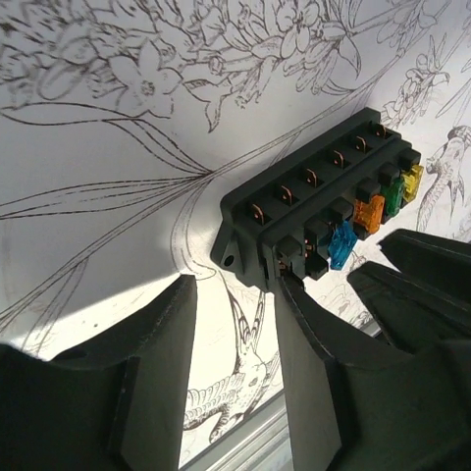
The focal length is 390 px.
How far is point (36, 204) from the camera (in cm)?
10.6
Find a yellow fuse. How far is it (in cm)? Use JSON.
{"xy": [411, 177], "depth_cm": 17.8}
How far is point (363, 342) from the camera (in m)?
0.081
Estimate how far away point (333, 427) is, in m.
0.061
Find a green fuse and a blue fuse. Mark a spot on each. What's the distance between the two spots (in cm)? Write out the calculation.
Green fuse: at (393, 191), depth ~ 17.3 cm
Blue fuse: at (341, 244), depth ~ 16.1 cm
Offset across the image ~ 3.6 cm
Depth offset = 17.3 - 16.1 = 1.2 cm
Straight-line distance = sqrt(offset across the image**2 + depth offset**2) = sqrt(3.6**2 + 1.2**2) = 3.8 cm
